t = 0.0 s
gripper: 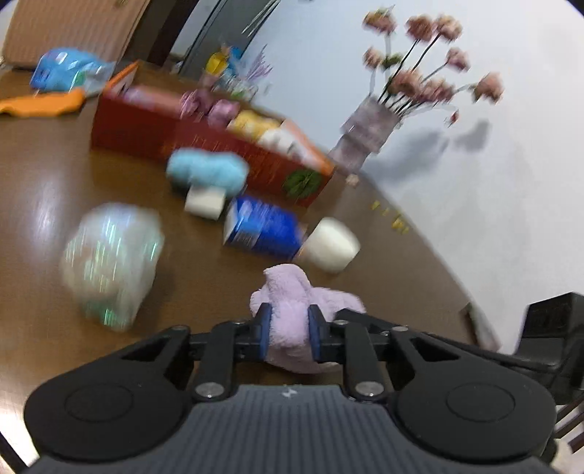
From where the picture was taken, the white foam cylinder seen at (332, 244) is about 30.7 cm away.
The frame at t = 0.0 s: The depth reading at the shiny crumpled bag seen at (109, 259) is 10.9 cm.
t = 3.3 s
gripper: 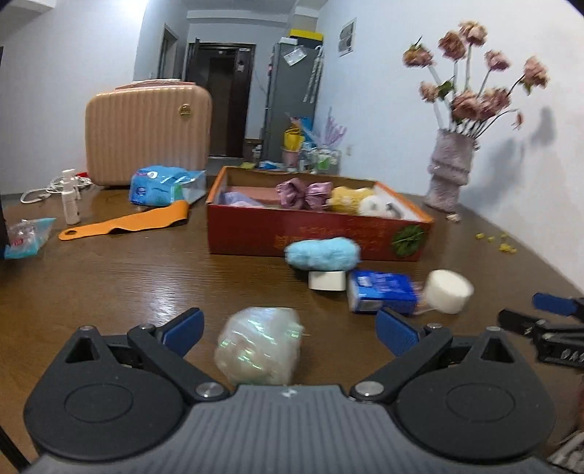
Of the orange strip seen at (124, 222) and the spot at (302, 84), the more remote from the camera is the spot at (302, 84).
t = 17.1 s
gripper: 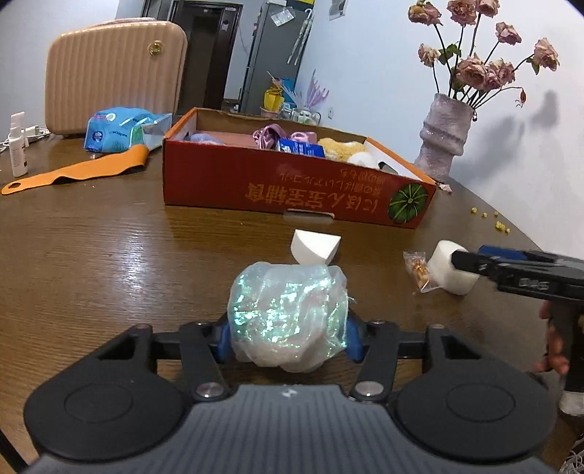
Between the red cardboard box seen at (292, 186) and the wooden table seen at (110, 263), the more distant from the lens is the red cardboard box.
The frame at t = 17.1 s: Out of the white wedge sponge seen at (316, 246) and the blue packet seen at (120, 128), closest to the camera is the white wedge sponge.
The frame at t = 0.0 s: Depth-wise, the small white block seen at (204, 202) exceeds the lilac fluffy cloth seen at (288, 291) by 9.6 cm.
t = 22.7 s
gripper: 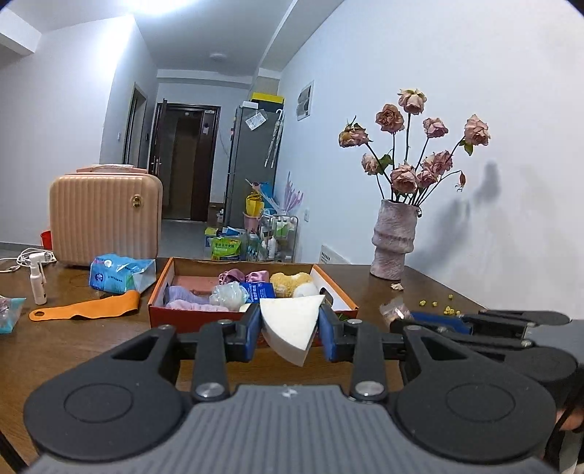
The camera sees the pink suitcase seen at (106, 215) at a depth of 52.5 cm.
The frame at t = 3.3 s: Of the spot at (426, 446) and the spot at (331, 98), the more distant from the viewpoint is the spot at (331, 98).
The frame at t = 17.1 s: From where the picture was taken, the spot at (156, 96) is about 41.0 cm away.
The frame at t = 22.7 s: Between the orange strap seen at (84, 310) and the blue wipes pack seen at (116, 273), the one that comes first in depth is the orange strap.
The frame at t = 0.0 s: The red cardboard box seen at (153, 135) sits 25.0 cm from the camera.
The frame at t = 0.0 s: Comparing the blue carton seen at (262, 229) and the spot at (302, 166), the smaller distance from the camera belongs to the blue carton seen at (262, 229).
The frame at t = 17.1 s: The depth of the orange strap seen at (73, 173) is 26.8 cm.
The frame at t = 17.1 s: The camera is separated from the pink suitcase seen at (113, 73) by 35.1 cm.
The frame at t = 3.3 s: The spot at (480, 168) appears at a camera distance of 76.1 cm.
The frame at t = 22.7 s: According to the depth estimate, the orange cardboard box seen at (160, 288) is 41.1 cm from the camera.
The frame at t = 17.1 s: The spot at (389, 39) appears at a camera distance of 111.0 cm.
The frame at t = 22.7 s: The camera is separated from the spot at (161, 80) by 369.3 cm.
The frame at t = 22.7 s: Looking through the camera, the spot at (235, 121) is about 293.8 cm away.
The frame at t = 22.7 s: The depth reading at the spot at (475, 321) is 16.9 cm.
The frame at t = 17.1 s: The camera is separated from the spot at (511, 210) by 59.2 cm.
